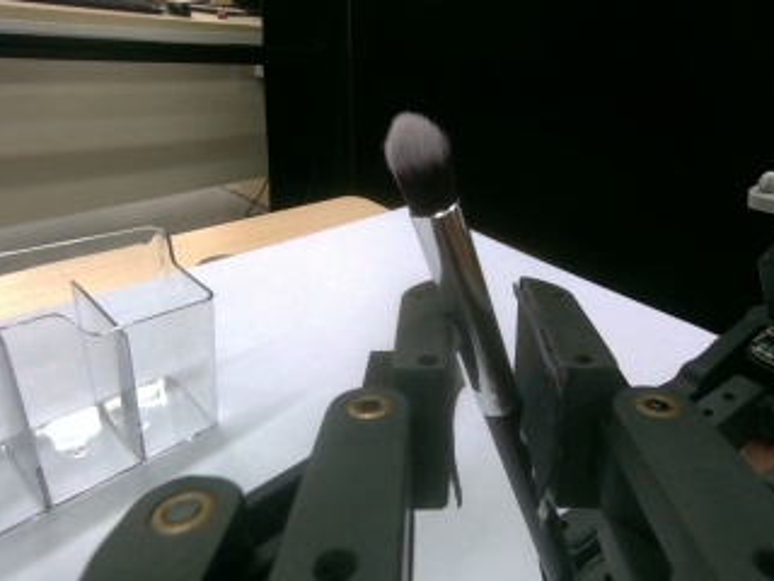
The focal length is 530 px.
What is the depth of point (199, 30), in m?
1.399
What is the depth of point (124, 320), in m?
0.279
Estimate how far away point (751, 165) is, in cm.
84.1
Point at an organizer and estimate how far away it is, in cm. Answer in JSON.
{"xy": [76, 366], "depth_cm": 21.3}
